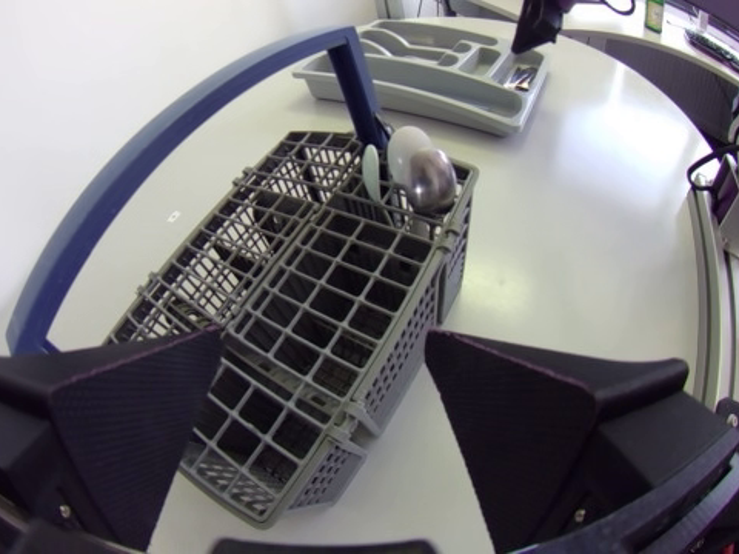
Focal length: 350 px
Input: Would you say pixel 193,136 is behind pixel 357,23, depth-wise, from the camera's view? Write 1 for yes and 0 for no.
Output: 0
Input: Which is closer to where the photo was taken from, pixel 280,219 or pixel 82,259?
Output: pixel 82,259
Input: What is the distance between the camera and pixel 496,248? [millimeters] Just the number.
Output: 307
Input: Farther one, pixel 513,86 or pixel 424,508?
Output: pixel 513,86
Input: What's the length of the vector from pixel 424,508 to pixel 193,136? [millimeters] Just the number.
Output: 633
